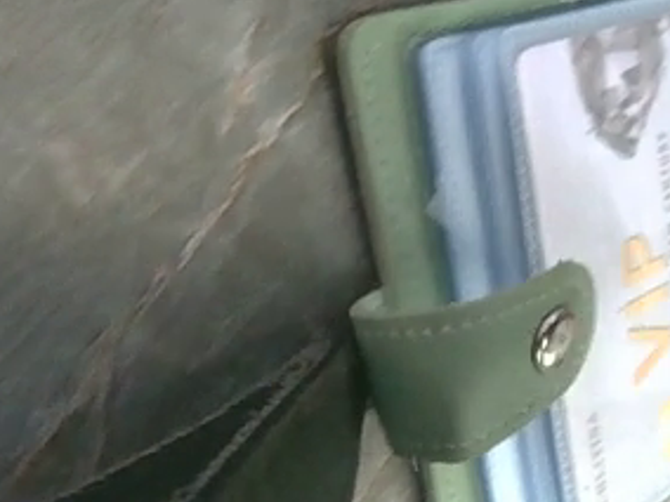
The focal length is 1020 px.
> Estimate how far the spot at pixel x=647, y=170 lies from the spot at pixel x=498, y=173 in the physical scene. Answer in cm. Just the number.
3.2
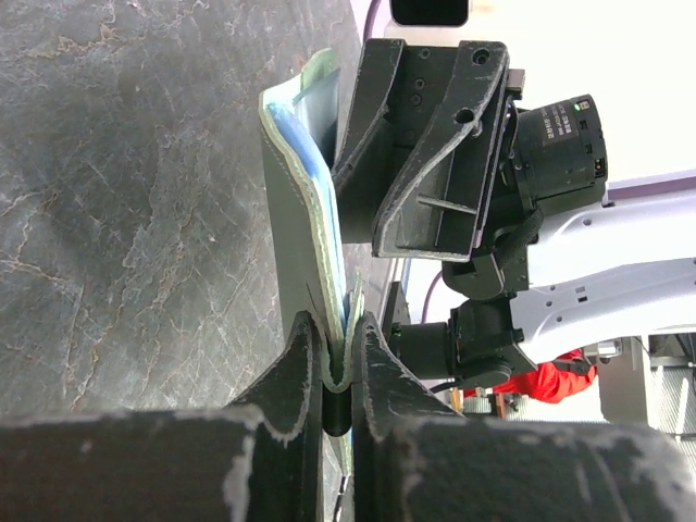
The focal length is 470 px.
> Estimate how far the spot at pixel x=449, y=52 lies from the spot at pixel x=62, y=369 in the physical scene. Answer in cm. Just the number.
20.9
